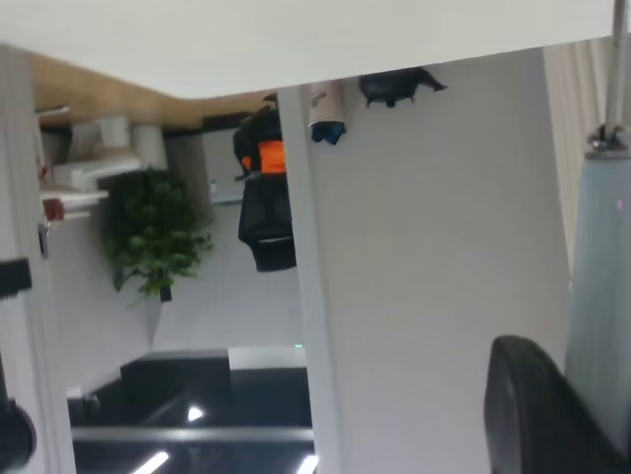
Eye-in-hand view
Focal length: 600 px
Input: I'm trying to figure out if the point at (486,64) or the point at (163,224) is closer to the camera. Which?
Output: the point at (486,64)
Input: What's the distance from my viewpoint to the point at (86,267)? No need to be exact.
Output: ~4.7 meters
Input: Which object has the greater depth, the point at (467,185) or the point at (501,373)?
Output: the point at (467,185)
